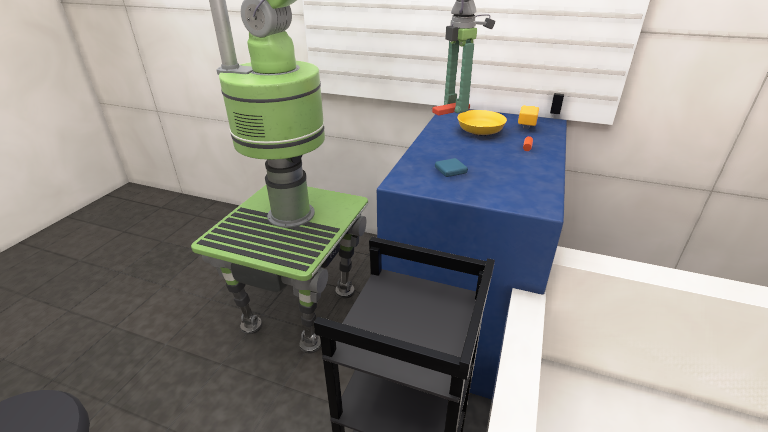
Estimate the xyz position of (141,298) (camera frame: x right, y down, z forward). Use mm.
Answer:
(-1213, 413, 2119)

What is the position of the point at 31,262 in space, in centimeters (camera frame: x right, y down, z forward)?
(-196.7, 26.0, 236.4)

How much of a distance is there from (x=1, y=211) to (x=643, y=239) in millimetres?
3425

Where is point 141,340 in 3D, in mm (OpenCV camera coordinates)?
(-1085, 557, 1896)

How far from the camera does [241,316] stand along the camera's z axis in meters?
1.919

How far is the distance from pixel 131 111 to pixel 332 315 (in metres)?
1.961

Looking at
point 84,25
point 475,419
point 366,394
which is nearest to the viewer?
point 366,394

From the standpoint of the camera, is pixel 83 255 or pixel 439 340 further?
pixel 83 255

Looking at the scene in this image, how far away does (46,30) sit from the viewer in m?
2.450

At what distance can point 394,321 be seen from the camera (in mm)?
1066

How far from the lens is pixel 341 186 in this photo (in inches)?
97.24

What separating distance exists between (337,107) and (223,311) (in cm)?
116.8

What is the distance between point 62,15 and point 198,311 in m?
1.994

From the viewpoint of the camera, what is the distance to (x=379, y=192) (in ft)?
4.315

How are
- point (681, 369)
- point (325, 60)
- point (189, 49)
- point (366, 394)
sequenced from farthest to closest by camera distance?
point (189, 49)
point (325, 60)
point (681, 369)
point (366, 394)

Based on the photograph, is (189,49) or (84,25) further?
(84,25)

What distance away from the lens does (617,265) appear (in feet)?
4.280

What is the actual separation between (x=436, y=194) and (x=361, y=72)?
0.993 m

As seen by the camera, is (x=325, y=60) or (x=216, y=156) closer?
(x=325, y=60)

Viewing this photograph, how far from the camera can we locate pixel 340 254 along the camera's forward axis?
78.22 inches

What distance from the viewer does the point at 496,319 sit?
1.415m

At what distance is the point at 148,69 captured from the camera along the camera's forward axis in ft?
8.288

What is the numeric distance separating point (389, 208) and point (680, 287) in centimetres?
87.5
